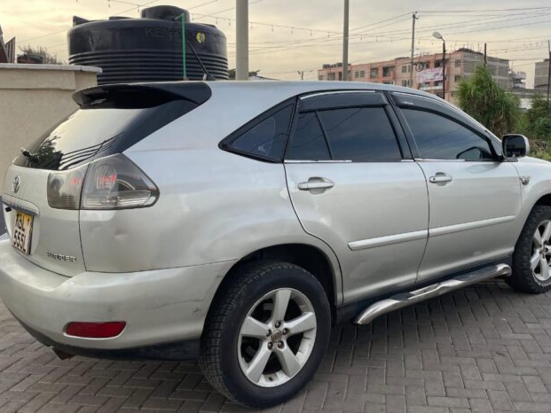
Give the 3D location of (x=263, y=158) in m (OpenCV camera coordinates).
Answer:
(-0.06, -0.25, 2.78)

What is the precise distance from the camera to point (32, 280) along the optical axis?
2.59 meters

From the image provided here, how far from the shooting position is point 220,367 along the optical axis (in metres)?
2.60

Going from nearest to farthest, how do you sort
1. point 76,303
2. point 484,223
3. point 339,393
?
point 76,303
point 339,393
point 484,223

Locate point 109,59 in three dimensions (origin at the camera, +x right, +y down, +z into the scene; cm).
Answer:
(-197, -174, 654)

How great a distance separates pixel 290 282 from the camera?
2.76 metres

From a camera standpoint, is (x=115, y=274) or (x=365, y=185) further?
(x=365, y=185)

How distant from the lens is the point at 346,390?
3043 millimetres

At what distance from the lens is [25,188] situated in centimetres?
279

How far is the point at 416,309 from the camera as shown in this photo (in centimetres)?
432

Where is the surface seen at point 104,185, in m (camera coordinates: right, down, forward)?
(-0.74, -0.09, 2.37)

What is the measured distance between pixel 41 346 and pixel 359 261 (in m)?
2.32

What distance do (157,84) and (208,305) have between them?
3.70 ft

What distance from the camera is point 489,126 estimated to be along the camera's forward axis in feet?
57.1

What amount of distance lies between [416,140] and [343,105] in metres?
0.62

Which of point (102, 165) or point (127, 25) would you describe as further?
point (127, 25)

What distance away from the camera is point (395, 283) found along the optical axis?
339 centimetres

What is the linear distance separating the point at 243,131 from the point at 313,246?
2.32ft

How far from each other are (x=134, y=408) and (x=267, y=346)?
811 mm

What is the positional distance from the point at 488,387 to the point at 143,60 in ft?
17.2

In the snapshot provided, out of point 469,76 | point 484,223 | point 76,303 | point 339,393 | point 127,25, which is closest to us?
point 76,303

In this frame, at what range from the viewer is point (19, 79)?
538cm

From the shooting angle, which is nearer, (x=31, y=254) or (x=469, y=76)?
(x=31, y=254)
